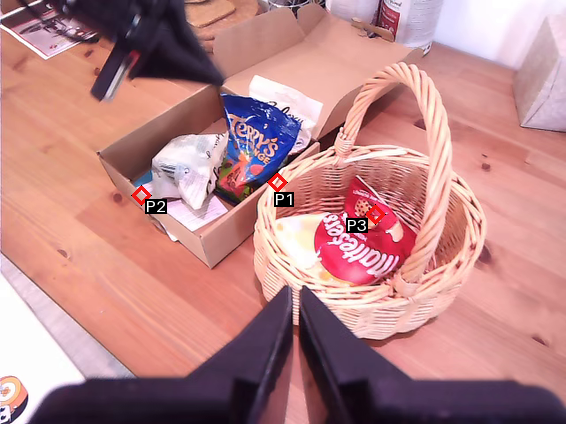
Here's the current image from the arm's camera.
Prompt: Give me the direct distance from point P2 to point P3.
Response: 27.2 cm

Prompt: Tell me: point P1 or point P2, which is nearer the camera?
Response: point P1

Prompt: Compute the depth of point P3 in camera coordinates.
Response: 42.3 cm

